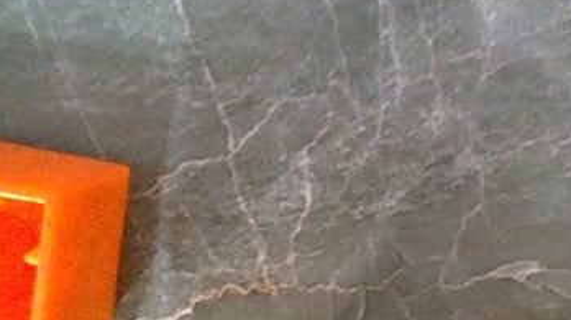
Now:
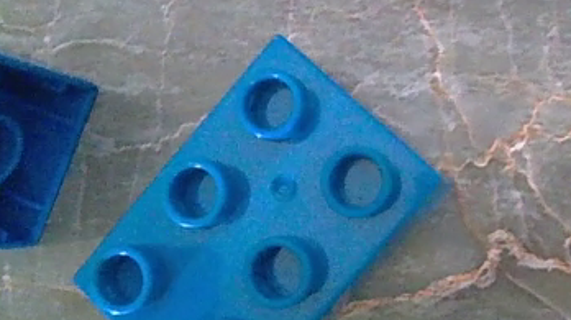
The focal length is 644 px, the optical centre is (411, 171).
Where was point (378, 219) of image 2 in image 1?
moved
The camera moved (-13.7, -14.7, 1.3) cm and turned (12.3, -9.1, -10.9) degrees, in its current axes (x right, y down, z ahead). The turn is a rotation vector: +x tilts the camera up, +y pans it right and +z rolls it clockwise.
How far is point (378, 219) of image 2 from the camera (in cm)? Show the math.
In image 1: it moved, so can't triangulate
Estimated depth ~ 8.8 cm
